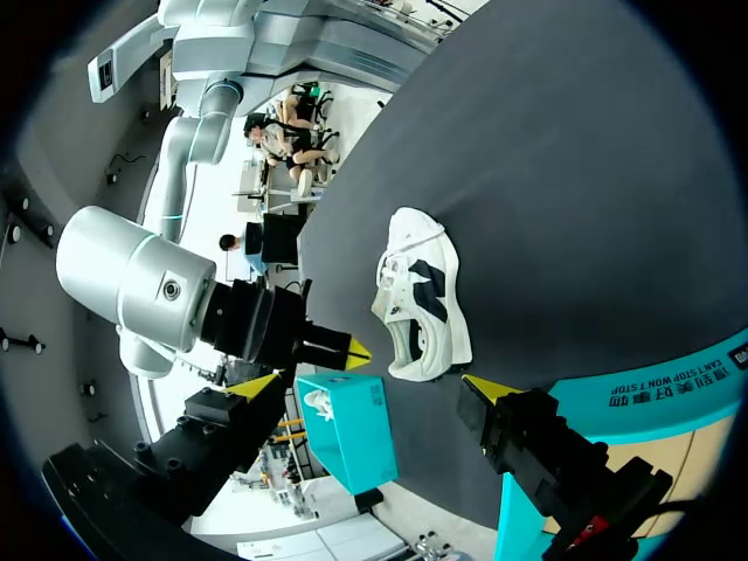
Of the shoe @ <416, 306> and the shoebox @ <352, 443>, the one sitting further away is the shoebox.
For the shoe @ <416, 306>, the width is one hundred twenty-four millimetres.
The segment joining the shoe @ <416, 306> and the shoebox @ <352, 443> has a length of three hundred eighty-four millimetres.
